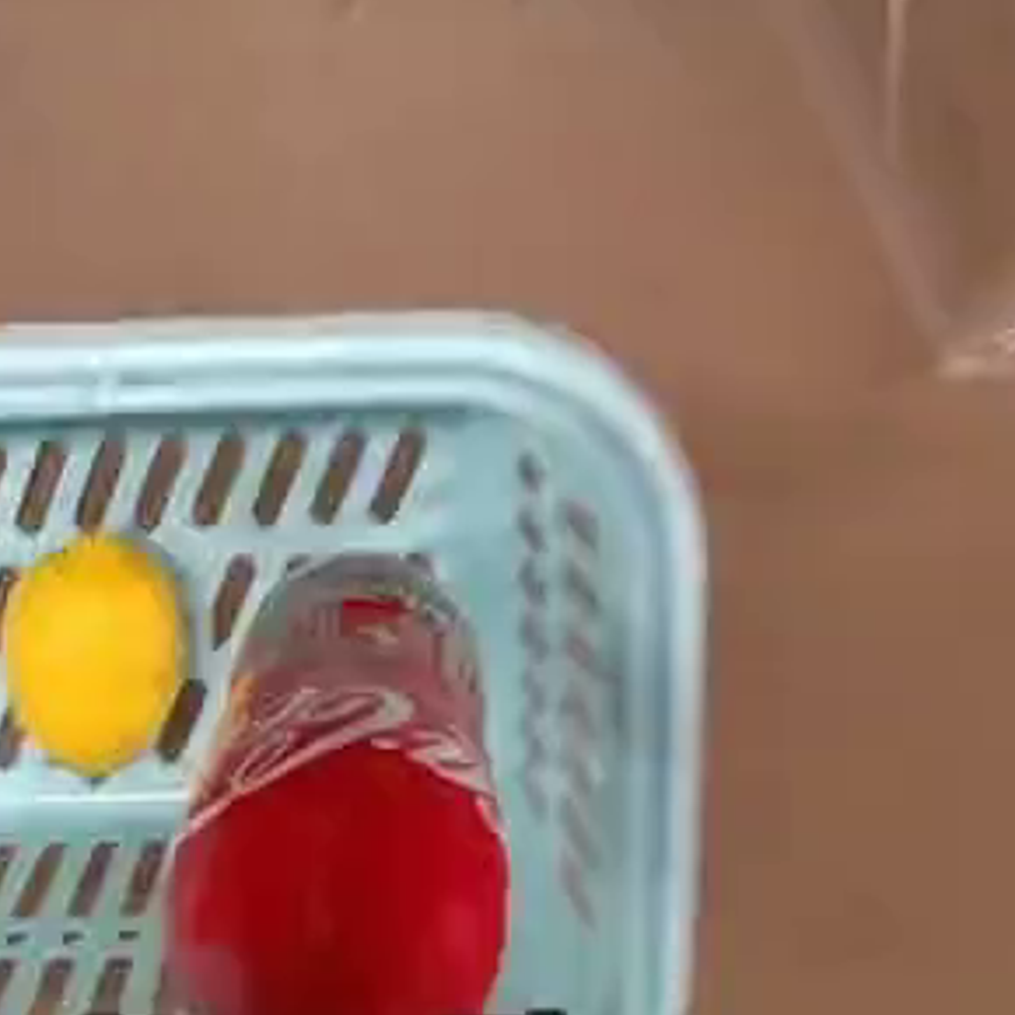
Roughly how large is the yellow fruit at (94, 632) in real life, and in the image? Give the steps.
Real size: about 8.6 cm
Opposite edges: (94, 530), (94, 775)
Size in pixels = 775 - 530 = 245 px
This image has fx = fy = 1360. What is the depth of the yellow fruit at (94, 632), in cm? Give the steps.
Distance from the camera = focal length * real size / size in pixels = 1360 * 8.6 / 245 = 47.7 cm
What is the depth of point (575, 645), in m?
0.40
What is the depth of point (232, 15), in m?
0.45
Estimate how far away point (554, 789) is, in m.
0.44
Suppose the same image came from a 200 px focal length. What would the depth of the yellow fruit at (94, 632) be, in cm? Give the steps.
Distance from the camera = focal length * real size / size in pixels = 200 * 8.6 / 245 = 7.0 cm
